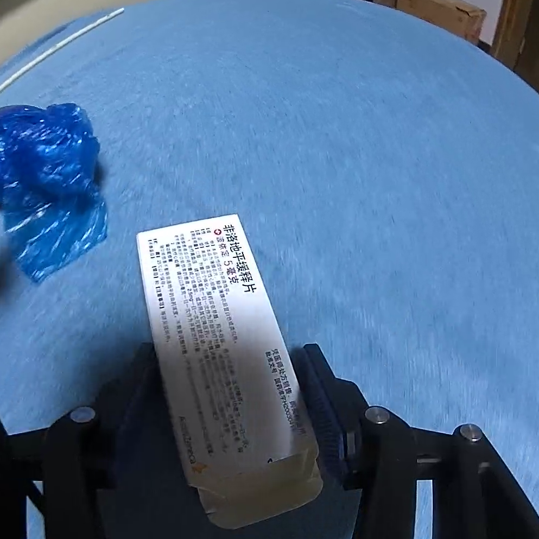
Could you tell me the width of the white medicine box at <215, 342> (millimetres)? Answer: 44 millimetres
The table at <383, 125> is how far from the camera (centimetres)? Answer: 18.4 centimetres
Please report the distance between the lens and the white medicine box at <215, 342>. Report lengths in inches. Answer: 4.4 inches
